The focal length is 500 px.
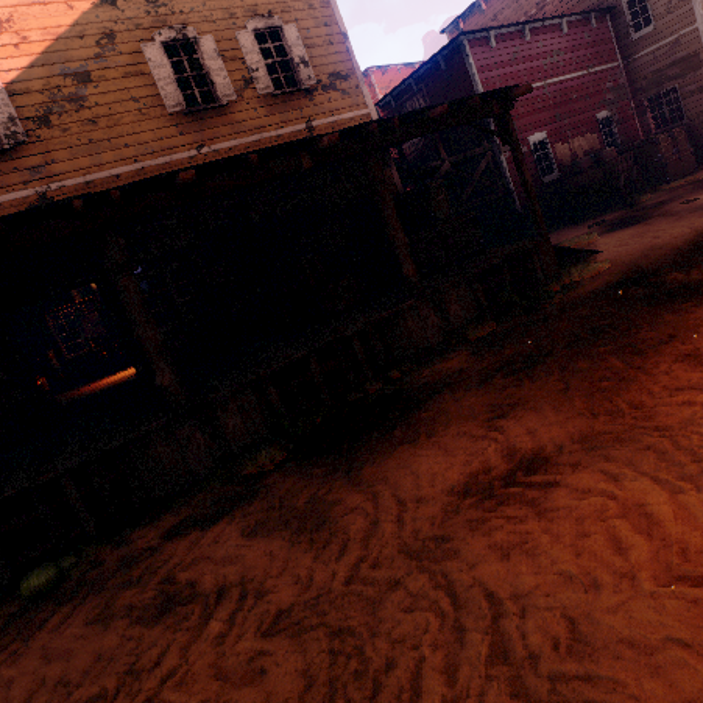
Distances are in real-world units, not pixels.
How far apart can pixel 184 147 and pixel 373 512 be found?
28.5ft

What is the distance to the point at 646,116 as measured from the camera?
1947cm

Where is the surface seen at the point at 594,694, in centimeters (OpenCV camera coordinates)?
(108, 149, 229)

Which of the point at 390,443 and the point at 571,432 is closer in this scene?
the point at 571,432

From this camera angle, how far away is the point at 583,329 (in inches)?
258

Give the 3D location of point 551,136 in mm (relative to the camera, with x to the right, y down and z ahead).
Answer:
(7322, -7900, 17241)

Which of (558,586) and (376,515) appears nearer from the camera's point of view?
(558,586)

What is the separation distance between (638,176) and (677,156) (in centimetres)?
266

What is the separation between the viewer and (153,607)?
4.39 m

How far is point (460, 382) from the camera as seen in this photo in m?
6.45

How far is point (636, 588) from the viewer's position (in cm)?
268

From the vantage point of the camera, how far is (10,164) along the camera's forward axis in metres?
8.80

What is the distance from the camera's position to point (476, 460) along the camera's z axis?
4468mm

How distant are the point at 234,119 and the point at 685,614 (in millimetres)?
10937

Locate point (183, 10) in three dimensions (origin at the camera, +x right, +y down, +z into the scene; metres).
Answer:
(-3.46, -7.08, 9.85)

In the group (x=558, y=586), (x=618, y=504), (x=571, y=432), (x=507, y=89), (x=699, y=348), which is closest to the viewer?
(x=558, y=586)

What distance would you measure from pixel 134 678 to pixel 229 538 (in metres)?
1.43

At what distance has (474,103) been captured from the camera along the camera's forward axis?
7.77 m

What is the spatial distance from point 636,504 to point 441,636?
1508mm

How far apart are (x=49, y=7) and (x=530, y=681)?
1204 centimetres

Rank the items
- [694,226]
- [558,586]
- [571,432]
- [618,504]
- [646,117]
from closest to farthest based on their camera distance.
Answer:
[558,586] → [618,504] → [571,432] → [694,226] → [646,117]

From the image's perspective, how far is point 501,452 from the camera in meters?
4.49

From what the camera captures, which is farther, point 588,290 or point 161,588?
point 588,290
